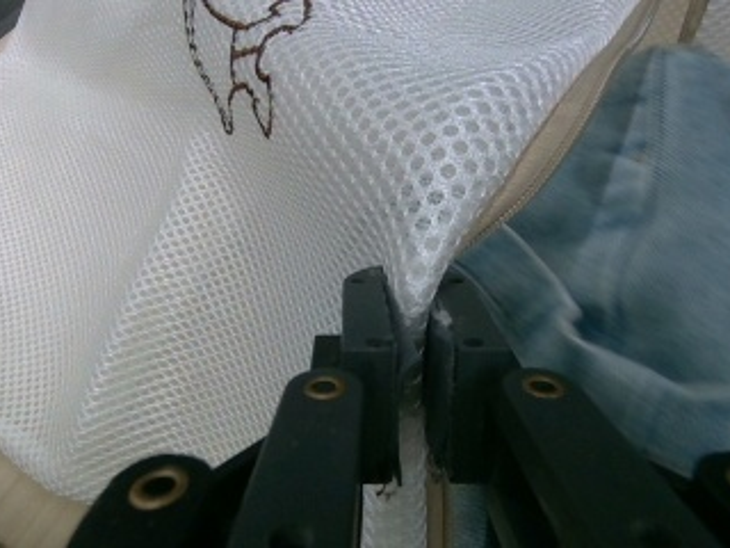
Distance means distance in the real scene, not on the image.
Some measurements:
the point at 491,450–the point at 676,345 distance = 16 cm.
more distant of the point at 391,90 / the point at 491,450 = The point at 391,90.
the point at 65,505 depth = 20 cm.
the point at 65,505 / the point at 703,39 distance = 37 cm.
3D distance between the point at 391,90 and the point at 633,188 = 16 cm.
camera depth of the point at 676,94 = 24 cm.
